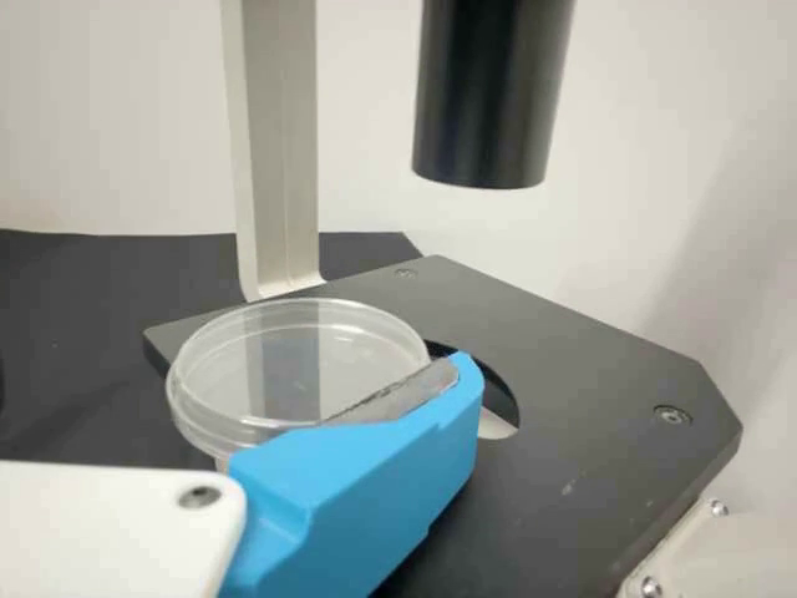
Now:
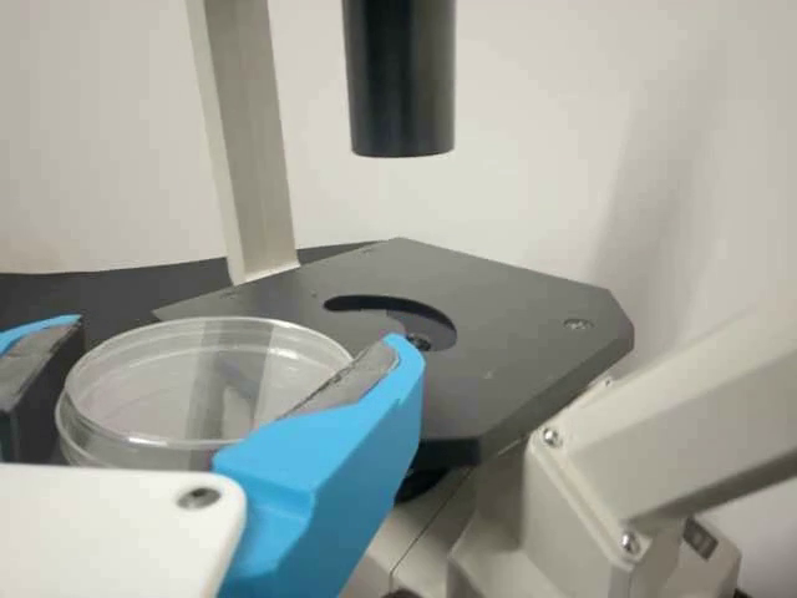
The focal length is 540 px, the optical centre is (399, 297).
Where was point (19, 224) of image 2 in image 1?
[20, 178]
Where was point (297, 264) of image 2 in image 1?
[320, 279]
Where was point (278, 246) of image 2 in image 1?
[298, 256]
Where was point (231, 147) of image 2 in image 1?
[257, 138]
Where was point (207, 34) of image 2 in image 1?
out of view
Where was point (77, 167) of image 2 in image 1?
[87, 125]
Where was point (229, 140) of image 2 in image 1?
[257, 129]
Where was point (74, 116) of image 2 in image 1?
[89, 70]
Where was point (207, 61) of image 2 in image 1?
[240, 33]
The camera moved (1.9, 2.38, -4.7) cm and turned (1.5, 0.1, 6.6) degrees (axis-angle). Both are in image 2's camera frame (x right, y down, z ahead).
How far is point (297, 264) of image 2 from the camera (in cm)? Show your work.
Match in image 1: (320, 279)
Lens distortion: small
With the camera's turn undone = (320, 279) rotated by (-1.5, -0.1, -6.6) degrees = (318, 302)
Disparity in y = 302 - 264 = 38 px
Pixels from centre = 302 - 297 = 5 px
Depth = (focal length · move down - pixels from centre · move ahead) / disparity = (540 · 2.38 - 5 · (-4.7)) / 38 = (1285.2 - (-23.5)) / 38 = 1308.7 / 38 = 34.4 cm
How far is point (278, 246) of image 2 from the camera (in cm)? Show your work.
Match in image 1: (298, 256)
Lens distortion: small
With the camera's turn undone = (298, 256) rotated by (-1.5, -0.1, -6.6) degrees = (294, 282)
Disparity in y = 282 - 246 = 36 px
Pixels from centre = 282 - 297 = -15 px
Depth = (focal length · move down - pixels from centre · move ahead) / disparity = (540 · 2.38 - (-15) · (-4.7)) / 36 = (1285.2 - 70.5) / 36 = 1214.7 / 36 = 33.7 cm
